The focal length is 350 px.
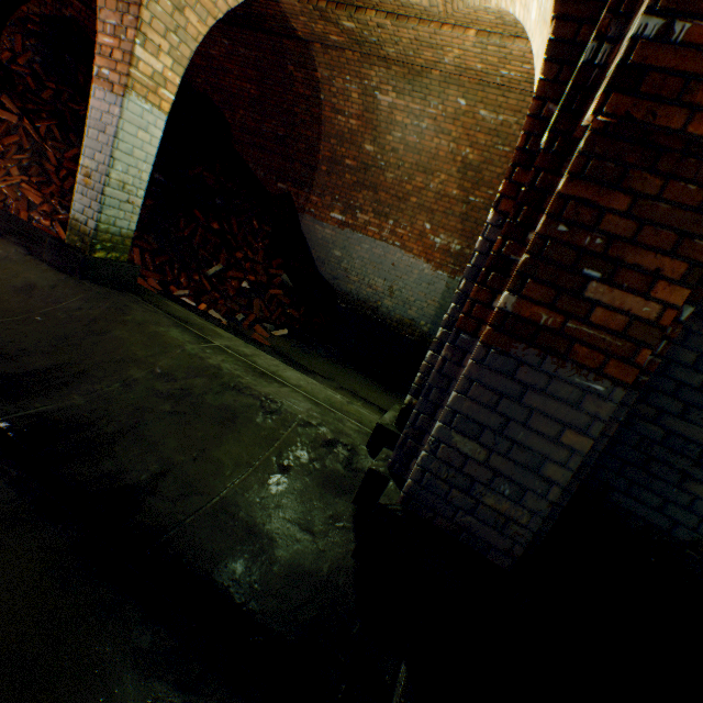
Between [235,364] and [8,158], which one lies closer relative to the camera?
[235,364]

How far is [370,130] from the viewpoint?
22.6 feet

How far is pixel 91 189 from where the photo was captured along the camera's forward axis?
11.8 ft

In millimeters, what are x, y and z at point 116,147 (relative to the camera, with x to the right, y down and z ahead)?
(-2308, -2005, 3459)

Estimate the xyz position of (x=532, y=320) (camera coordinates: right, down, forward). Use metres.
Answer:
(0.86, -0.15, 1.68)

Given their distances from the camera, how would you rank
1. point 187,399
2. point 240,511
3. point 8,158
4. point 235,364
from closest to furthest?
point 240,511, point 187,399, point 235,364, point 8,158

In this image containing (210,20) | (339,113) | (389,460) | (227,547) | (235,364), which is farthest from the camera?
(339,113)

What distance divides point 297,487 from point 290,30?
711 centimetres

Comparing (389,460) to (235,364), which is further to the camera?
(235,364)

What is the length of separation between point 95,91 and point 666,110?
15.0ft

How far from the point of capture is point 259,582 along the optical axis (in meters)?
1.71

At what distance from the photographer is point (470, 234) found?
22.7 ft

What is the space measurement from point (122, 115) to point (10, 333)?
88.8 inches

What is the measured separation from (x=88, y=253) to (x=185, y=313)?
112 centimetres

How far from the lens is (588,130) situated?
1540 mm

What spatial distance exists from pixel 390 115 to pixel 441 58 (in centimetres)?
168

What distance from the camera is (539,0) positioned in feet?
7.97

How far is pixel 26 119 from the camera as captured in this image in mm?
5824

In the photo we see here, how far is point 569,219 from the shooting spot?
159 cm

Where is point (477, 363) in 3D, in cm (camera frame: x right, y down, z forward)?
(64, 6, 179)

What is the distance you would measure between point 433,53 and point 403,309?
166 inches

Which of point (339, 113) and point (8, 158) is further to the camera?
point (339, 113)

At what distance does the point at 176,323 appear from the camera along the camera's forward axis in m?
3.54
